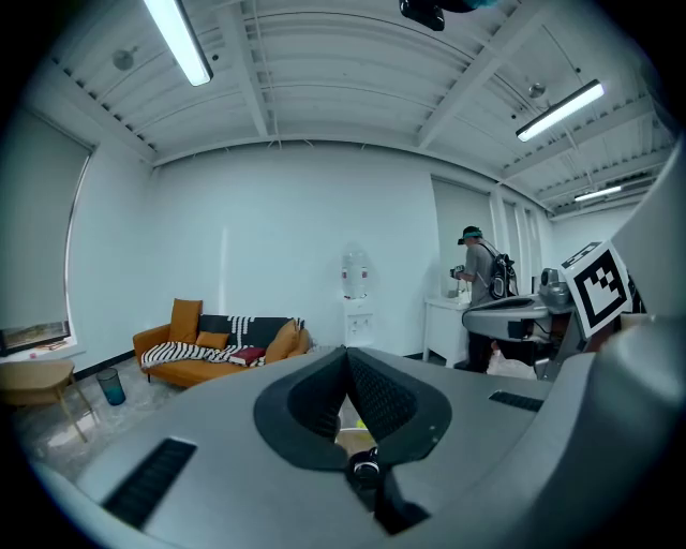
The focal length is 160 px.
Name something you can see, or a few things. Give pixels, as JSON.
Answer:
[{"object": "sofa", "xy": [202, 370]}]

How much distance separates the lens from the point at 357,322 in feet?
4.790

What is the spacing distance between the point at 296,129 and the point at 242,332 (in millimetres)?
2392

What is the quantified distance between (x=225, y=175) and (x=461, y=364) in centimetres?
354.5

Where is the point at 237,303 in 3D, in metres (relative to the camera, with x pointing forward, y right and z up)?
(1.577, -1.182, -0.356)

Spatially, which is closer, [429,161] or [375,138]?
[375,138]

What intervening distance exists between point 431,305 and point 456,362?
2.316 ft

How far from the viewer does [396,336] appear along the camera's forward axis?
71.60 inches

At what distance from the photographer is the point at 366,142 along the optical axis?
1.702m

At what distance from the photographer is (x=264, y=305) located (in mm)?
1622

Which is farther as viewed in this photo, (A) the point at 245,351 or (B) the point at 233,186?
(B) the point at 233,186

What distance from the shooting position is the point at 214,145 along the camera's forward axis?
4.588 feet

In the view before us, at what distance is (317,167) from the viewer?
1742 mm

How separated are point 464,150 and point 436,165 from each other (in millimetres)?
569

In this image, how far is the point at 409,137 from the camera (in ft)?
5.698

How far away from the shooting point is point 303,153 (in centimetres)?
172.3

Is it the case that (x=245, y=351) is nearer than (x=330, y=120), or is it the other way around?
(x=245, y=351)

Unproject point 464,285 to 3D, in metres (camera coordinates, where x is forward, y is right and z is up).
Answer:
(1.888, 1.605, -0.189)
